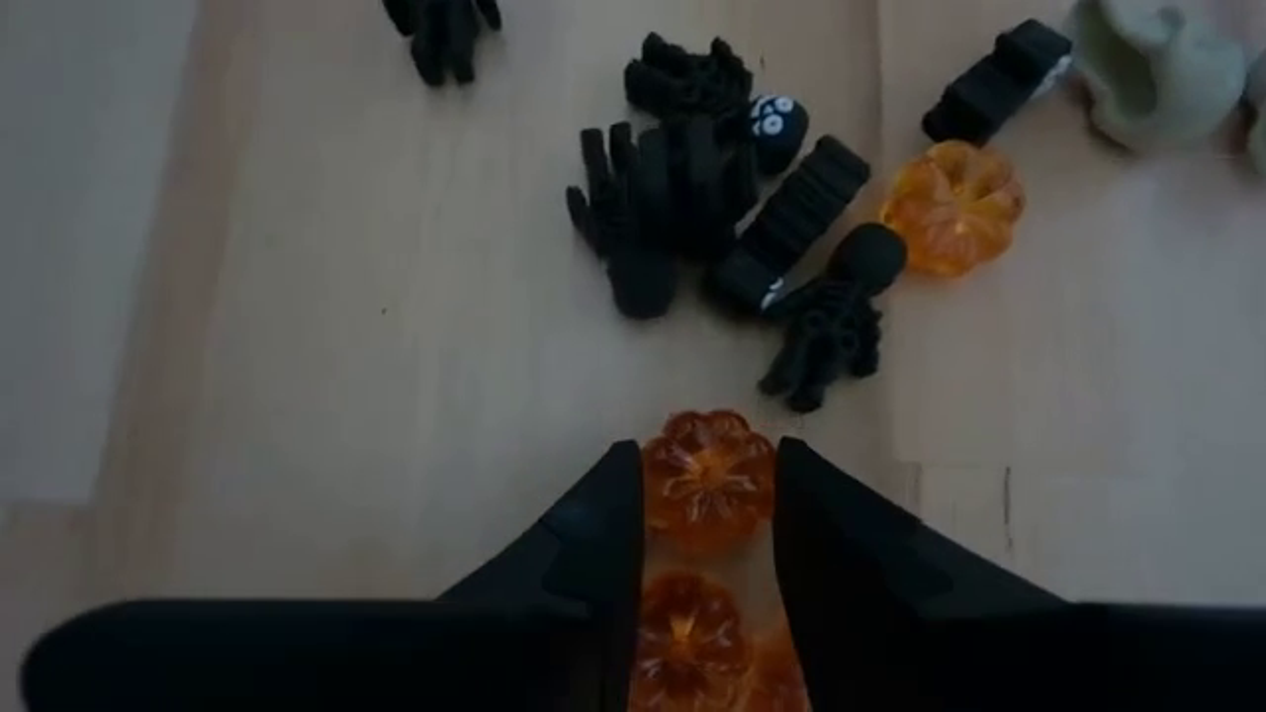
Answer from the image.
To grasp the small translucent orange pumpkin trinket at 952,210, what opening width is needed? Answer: 2.2cm
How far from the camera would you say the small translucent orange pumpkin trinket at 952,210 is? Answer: 11.1cm
